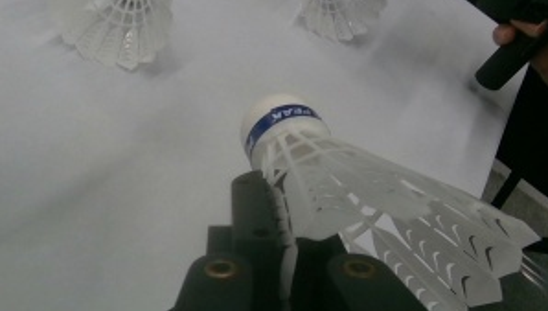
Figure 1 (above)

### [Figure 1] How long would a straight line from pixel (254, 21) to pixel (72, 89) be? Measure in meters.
approximately 0.150 metres

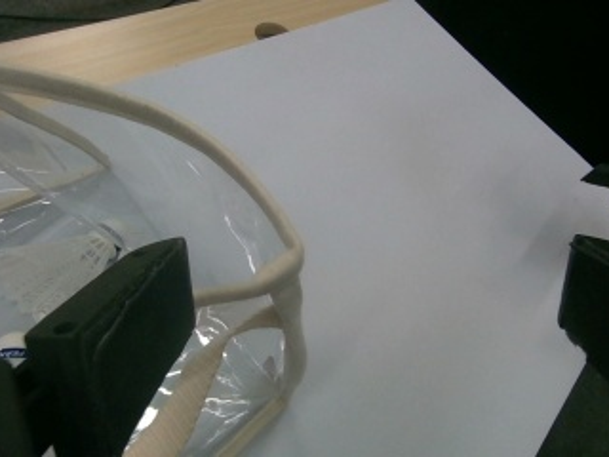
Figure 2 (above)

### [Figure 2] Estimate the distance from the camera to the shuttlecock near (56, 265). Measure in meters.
approximately 0.314 metres

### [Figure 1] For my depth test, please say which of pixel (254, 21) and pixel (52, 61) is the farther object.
pixel (254, 21)

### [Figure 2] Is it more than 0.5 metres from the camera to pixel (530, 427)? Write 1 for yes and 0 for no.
0

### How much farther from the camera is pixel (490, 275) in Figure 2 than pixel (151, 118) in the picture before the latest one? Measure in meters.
0.205 metres

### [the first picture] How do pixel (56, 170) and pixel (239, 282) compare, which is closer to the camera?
pixel (239, 282)

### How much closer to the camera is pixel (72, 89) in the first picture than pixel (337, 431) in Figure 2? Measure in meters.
0.109 metres

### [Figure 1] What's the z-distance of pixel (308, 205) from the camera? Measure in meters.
approximately 0.089 metres

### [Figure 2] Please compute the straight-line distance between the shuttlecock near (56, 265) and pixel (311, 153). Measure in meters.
approximately 0.244 metres

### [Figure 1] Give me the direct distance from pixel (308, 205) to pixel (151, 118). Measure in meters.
approximately 0.145 metres

